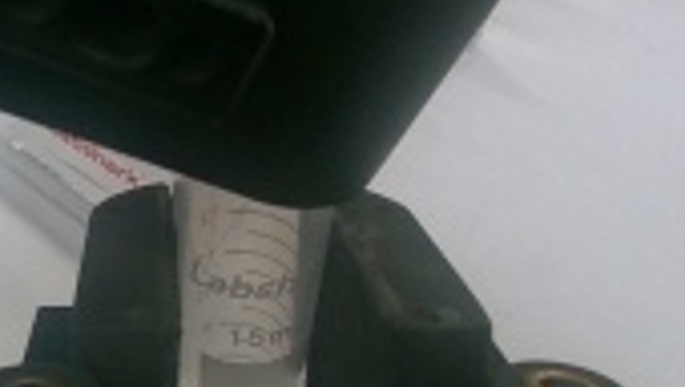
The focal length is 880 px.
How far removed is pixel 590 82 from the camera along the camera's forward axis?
327 mm

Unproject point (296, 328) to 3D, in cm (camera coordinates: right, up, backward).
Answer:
(-0.5, -1.4, -9.0)

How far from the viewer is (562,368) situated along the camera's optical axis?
80mm

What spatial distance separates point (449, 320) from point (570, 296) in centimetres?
17.9

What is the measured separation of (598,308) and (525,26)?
137mm

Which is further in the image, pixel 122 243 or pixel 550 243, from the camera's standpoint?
pixel 550 243

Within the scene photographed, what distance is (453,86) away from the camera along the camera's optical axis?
314 mm

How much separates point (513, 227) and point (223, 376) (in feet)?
0.610

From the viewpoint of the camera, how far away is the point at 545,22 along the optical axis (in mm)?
352

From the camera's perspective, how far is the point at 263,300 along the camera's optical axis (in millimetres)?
86

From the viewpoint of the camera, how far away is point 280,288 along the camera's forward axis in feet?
0.281

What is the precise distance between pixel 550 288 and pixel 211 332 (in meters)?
0.177

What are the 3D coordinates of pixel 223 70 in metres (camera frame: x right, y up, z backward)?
(-0.008, 0.008, -0.060)

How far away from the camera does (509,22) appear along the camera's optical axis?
34.9 centimetres

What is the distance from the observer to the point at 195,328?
0.088 meters

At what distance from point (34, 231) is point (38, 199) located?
0.013 meters

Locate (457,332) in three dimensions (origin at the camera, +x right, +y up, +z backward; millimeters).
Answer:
(10, -12, -78)

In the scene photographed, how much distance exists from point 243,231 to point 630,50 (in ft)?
0.954

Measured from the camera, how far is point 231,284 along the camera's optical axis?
0.275ft
